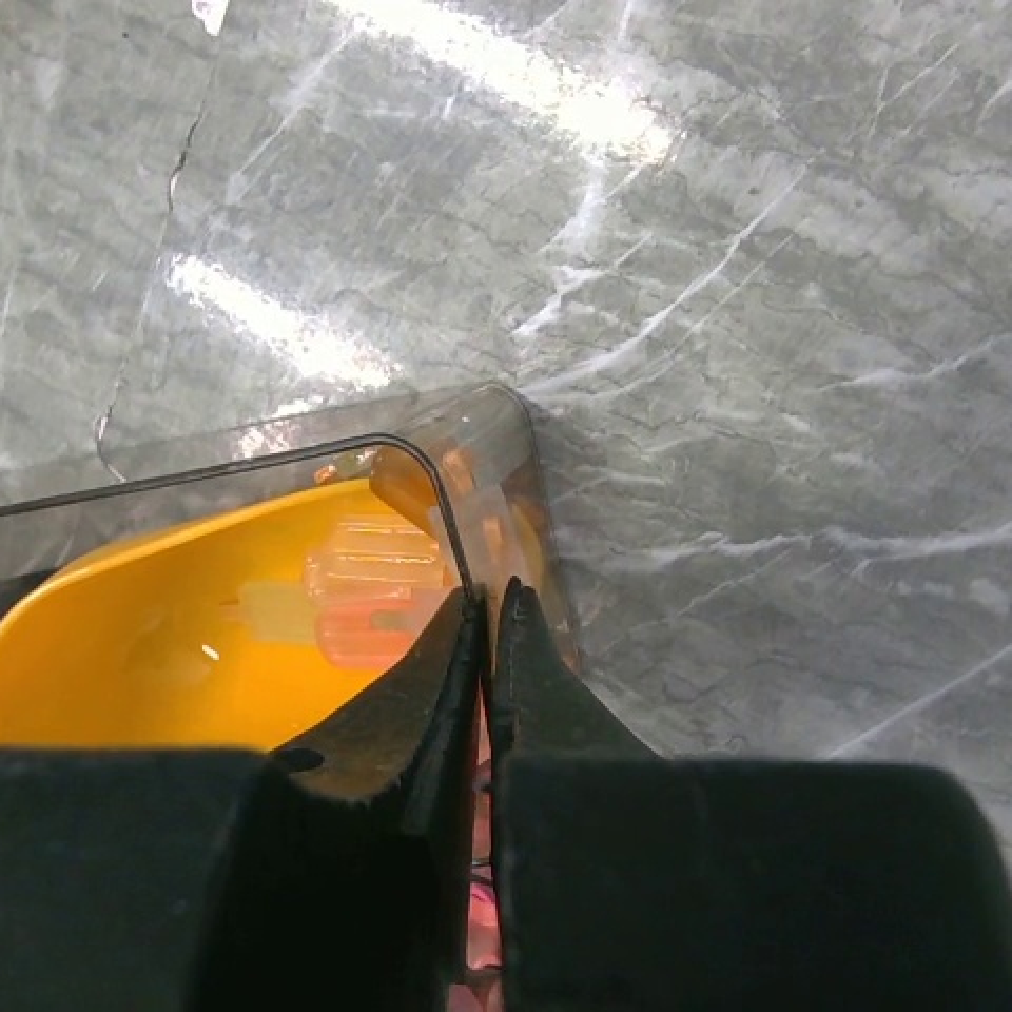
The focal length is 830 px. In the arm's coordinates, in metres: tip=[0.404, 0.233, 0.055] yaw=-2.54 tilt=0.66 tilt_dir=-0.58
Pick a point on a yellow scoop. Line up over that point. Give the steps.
Yellow scoop: at (138, 648)
Spot straight below the gripper: (539, 550)
Offset right in the image ≈ -0.087 m
Offset up in the image ≈ -0.025 m
Image right, in the arm's axes = (cos(yaw), sin(yaw)) = (cos(-2.54), sin(-2.54)) = (-0.824, -0.566)
Image up, in the arm's axes = (-sin(yaw), cos(yaw)) = (0.566, -0.824)
Move = offset right × image right + offset up × image up = -0.087 × (-0.824, -0.566) + (-0.025) × (0.566, -0.824) = (0.058, 0.070) m
New position = tip + move = (0.404, 0.233) + (0.058, 0.070) = (0.462, 0.303) m
Distance to move = √(0.058² + 0.070²) = 0.091 m
Already lined up (within 0.02 m)? 0.091 ≥ 0.02, so no
